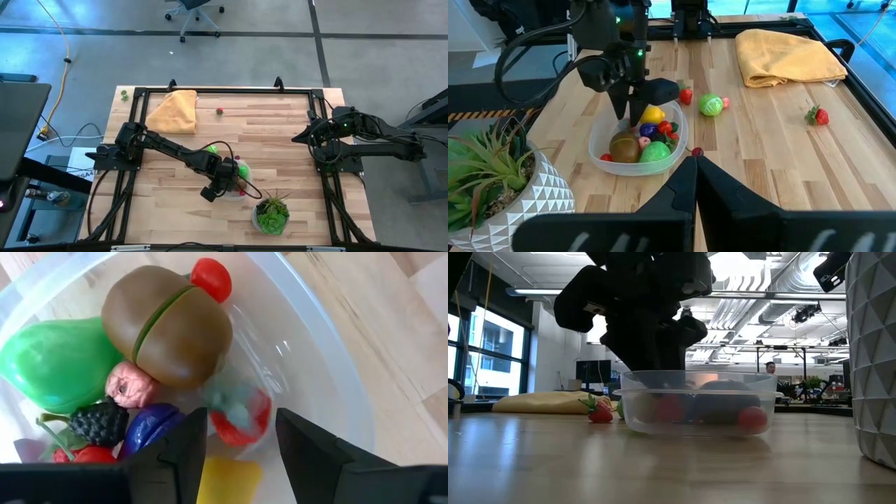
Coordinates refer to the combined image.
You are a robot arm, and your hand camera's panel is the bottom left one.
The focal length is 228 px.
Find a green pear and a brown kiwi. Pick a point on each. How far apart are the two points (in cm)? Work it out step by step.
Green pear: pixel (52, 363), depth ~ 10.2 cm
Brown kiwi: pixel (168, 325), depth ~ 9.8 cm
Offset across the image ~ 5.6 cm
Depth offset = 10.2 - 9.8 = 0.4 cm
Distance = sqrt(offset across the image**2 + depth offset**2) = sqrt(5.6**2 + 0.4**2) = 5.6 cm
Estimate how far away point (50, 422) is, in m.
0.118
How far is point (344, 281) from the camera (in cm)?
14.1
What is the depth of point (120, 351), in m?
0.110
